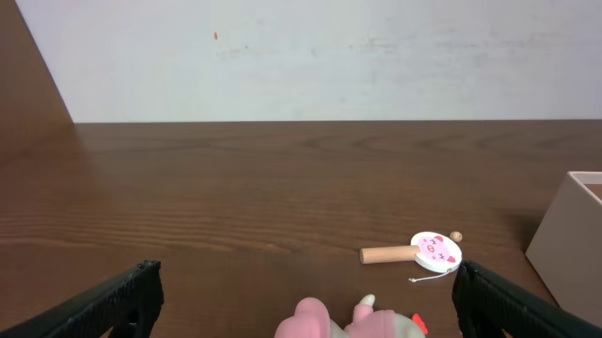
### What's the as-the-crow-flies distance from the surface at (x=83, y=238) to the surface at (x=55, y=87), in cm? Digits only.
43.8

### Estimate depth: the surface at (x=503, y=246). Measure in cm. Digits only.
32.0

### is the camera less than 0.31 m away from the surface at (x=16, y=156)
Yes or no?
No

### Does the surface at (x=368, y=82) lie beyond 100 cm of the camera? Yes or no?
No

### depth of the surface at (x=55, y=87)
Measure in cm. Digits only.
61.5

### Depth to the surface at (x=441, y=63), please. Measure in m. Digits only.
0.537

